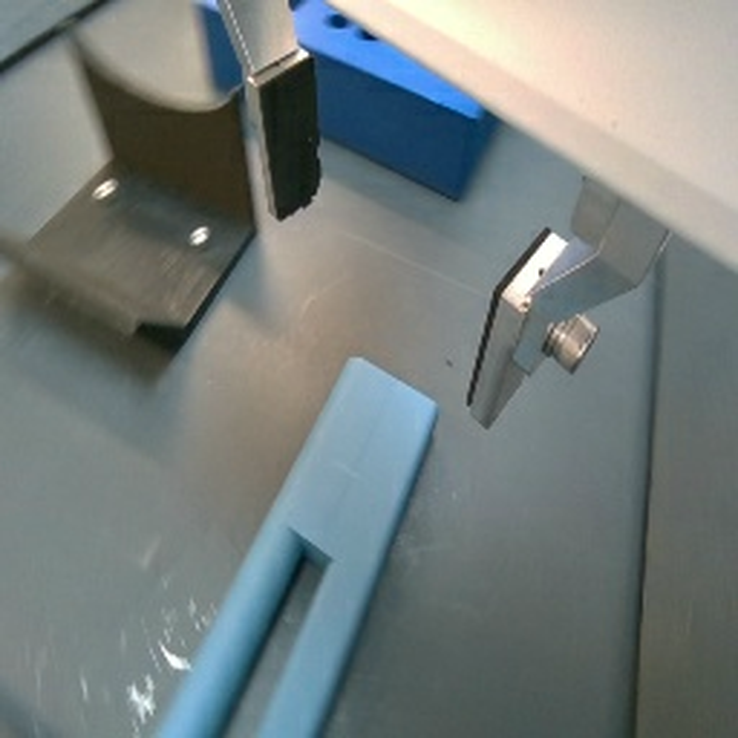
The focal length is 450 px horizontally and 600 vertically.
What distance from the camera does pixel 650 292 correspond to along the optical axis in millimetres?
289

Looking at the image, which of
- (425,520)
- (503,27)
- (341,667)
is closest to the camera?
(503,27)

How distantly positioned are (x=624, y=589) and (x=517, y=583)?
4.9cm

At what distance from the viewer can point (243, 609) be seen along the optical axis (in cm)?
17.6

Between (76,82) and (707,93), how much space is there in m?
0.452

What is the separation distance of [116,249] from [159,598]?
0.550ft

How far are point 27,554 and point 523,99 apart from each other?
0.780ft

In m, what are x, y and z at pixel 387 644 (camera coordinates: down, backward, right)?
(0.088, -0.190, 0.012)

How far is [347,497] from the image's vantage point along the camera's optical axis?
19.8 cm

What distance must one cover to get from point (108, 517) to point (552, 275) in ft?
0.676

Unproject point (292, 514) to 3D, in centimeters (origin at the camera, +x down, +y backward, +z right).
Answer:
(4.7, -19.3, -2.9)

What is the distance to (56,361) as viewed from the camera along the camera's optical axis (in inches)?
9.75

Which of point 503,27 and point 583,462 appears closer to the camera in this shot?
point 503,27

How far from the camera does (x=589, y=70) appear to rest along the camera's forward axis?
0.205 ft

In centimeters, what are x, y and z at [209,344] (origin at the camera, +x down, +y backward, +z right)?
(-1.1, -25.7, -8.6)

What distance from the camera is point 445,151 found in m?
0.305

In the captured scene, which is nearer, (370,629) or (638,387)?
(370,629)

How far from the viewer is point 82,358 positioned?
24.9cm

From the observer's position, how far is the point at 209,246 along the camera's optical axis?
0.924 ft

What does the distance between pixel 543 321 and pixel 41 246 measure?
299 mm

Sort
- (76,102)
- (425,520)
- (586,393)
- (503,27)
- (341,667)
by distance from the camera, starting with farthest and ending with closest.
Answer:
(76,102) > (586,393) > (425,520) > (341,667) > (503,27)

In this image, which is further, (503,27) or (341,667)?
(341,667)

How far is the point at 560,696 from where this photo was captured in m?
0.183
